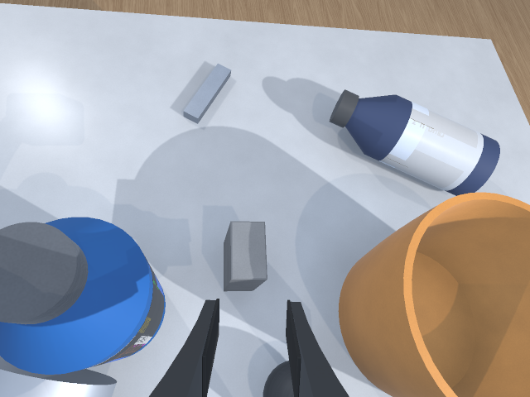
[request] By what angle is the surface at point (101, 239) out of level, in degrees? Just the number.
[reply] 57
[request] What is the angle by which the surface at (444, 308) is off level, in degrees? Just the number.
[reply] 0
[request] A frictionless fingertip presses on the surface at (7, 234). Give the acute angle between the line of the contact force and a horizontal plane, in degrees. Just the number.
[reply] 90
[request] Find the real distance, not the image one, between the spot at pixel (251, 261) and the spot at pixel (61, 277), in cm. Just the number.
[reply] 11.9
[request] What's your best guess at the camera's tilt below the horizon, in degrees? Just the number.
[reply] 65
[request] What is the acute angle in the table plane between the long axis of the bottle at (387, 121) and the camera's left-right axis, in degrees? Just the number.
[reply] 22
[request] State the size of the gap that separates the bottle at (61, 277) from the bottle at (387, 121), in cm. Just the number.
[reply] 18.9
